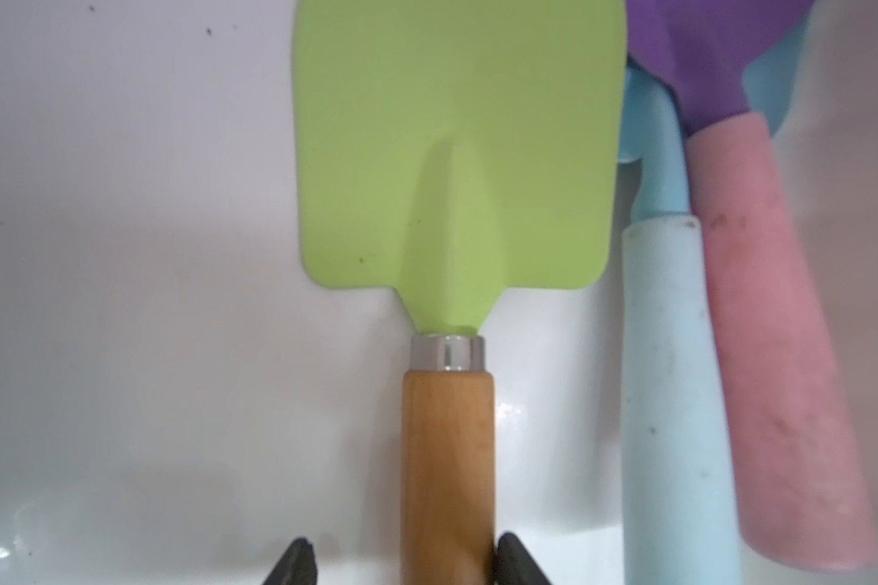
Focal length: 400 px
Q: The wooden handle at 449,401 is the goal: which vertical direction on screen gets the green-bladed wooden-handled shovel at 457,70 there?
A: down
Q: Assuming the fingertips can cover 8.5 inches in a straight line, is the purple-bladed pink-handled shovel at 708,10 too far for them to reach? Yes or no?
A: No
Q: gripper too close to the green-bladed wooden-handled shovel at 457,70. which way should it move sideways, left or right?
A: left
Q: In terms of the image's left and right, which way does the wooden handle go to reach the purple-bladed pink-handled shovel at 708,10?
A: right
